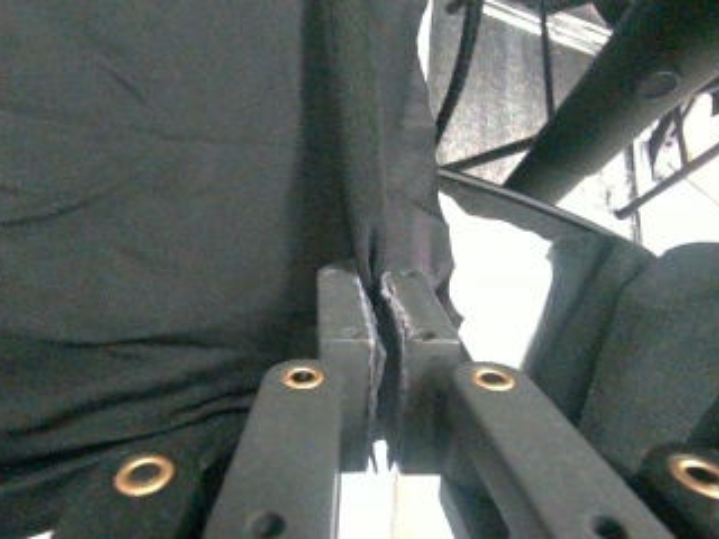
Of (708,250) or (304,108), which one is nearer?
(304,108)

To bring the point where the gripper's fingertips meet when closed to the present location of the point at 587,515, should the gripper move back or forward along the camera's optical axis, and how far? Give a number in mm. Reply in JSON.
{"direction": "back", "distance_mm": 66}

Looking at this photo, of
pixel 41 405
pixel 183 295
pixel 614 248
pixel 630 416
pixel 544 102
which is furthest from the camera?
pixel 544 102

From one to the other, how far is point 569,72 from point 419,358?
120.1cm

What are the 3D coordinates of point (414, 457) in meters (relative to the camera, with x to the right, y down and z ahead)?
(0.009, 0.031, 0.080)

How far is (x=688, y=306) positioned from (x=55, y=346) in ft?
0.727

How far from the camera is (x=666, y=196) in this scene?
1.182m

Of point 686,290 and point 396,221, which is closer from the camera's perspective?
point 396,221

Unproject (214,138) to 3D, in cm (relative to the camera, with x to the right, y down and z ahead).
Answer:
(-4.4, -4.0, 14.4)

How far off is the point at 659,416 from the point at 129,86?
8.27 inches

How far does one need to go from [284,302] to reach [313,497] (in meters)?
0.102

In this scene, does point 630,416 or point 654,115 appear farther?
point 654,115

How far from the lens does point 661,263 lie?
229 mm

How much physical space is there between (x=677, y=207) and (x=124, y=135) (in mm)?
1327

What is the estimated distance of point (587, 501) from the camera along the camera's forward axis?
50 millimetres

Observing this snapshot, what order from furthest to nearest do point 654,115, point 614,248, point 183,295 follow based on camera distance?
point 654,115 > point 614,248 > point 183,295

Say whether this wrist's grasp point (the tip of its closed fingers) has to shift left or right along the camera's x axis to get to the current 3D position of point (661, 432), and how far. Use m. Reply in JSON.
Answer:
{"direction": "right", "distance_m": 0.107}

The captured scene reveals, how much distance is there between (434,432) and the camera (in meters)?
0.079

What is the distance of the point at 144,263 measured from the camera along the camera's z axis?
129 millimetres

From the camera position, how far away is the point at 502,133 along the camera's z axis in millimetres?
981

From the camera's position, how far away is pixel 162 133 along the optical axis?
0.137 metres

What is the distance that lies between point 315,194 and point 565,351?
5.09 inches

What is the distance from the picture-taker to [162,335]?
0.127 metres

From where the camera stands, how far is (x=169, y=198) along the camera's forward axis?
5.40 inches

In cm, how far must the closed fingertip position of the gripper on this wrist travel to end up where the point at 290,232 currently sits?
5.0

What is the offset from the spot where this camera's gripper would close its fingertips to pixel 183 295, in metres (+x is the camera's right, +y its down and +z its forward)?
(-0.050, 0.000, 0.019)

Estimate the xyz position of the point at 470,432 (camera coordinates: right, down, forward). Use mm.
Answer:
(14, 21, 64)
